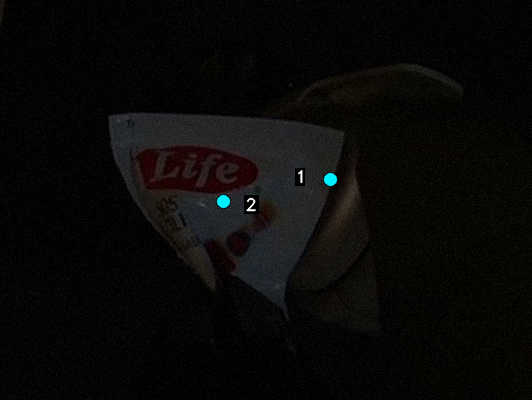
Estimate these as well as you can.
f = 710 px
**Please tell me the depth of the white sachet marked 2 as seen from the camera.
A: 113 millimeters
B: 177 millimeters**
A

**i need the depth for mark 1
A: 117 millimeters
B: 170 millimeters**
A

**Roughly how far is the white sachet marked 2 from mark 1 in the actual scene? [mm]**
18 millimeters

